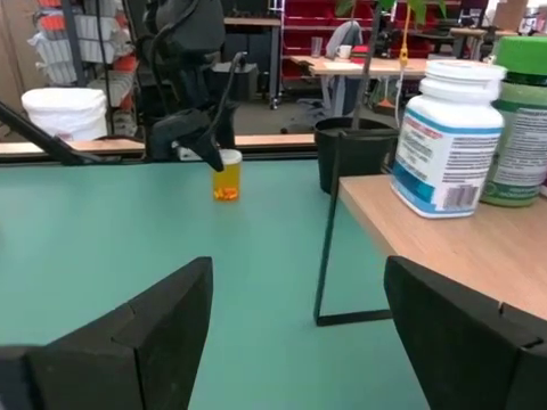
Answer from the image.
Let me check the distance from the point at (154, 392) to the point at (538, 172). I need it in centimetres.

25 centimetres

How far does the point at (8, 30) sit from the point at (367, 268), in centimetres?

390 centimetres

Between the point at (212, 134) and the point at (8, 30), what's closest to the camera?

the point at (212, 134)

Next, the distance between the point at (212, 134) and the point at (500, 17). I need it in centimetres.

351 centimetres

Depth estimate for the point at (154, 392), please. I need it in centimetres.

6 centimetres

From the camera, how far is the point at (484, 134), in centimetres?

19 centimetres

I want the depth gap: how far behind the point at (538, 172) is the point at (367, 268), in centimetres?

19 centimetres

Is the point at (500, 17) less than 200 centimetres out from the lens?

nope

